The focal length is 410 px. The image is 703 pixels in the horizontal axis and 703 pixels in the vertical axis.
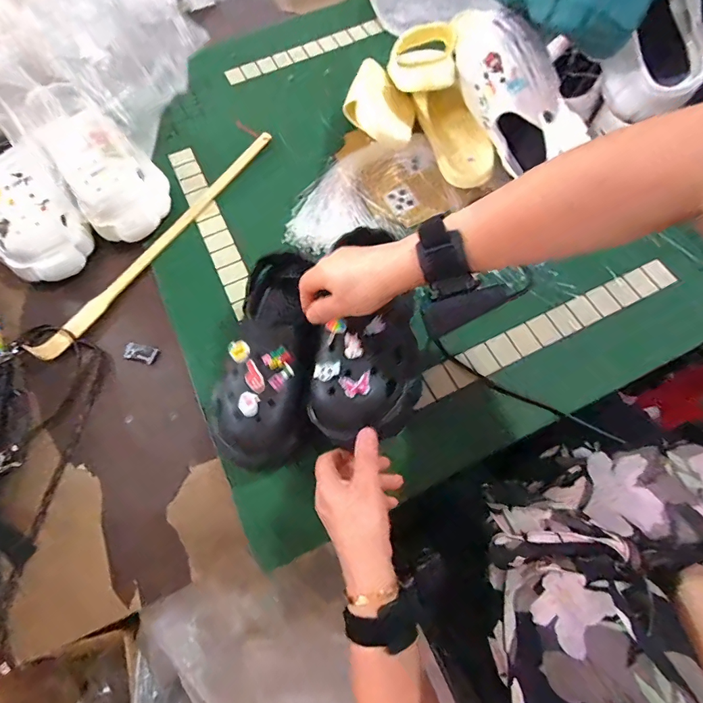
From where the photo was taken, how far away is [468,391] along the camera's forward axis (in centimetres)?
49.3

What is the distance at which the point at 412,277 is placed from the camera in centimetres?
33.5

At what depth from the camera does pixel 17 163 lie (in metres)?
0.534

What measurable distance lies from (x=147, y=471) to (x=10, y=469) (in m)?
0.152

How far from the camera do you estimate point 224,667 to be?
0.634 metres

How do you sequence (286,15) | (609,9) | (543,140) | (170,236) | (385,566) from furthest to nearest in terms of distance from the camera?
(286,15) → (170,236) → (543,140) → (609,9) → (385,566)

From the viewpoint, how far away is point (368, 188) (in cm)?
59.8

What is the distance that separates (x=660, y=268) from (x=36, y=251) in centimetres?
83.0

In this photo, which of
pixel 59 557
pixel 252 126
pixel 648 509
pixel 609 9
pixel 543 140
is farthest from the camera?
pixel 252 126

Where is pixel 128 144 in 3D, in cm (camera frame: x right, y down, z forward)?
(-31.4, -29.1, 56.9)

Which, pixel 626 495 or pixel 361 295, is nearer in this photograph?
pixel 626 495

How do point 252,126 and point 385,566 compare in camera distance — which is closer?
point 385,566

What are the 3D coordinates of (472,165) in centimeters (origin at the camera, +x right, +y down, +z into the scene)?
(18.0, -27.6, 60.0)

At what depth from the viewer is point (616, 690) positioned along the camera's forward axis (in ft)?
0.720

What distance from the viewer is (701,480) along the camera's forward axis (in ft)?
0.760

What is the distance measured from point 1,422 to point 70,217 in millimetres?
277

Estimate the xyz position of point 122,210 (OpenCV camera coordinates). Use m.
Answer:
(-0.312, -0.192, 0.552)

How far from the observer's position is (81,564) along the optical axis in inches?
17.67

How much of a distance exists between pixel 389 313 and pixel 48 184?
1.629ft

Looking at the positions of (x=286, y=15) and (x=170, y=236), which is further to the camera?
(x=286, y=15)

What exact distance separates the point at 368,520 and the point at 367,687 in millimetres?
119

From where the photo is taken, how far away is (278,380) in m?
0.422

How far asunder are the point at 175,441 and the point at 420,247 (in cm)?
38.3
